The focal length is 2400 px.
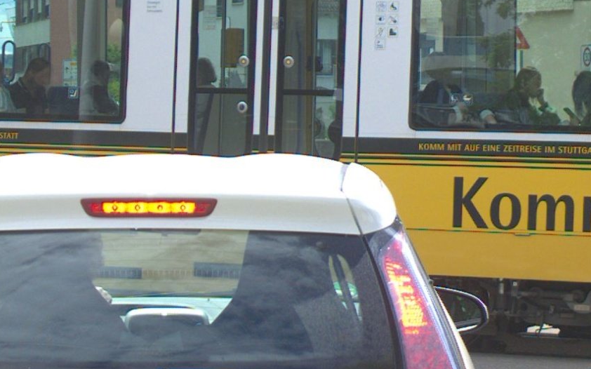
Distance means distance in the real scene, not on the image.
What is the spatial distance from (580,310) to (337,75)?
2.55 meters

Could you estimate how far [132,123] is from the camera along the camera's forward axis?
18978 millimetres

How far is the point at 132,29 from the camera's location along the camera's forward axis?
62.4ft

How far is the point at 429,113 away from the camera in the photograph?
59.9 ft

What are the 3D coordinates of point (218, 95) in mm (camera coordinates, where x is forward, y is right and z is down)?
(18715, -596, -686)

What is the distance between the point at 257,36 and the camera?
68.9ft

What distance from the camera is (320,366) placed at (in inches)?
208

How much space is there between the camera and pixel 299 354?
5038 millimetres

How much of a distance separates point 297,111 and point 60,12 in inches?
173

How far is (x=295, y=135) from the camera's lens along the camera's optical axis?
1834 cm

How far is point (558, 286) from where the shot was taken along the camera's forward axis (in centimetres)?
1799

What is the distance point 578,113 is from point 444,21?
9.82 ft

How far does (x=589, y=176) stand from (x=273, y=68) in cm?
442

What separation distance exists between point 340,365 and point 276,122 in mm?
16210

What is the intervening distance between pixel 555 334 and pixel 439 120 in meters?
1.85

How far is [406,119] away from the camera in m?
18.0

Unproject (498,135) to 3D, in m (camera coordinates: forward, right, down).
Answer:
(17.84, 1.51, -0.36)

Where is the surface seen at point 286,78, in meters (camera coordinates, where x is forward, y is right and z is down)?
(21.12, -0.08, -0.92)
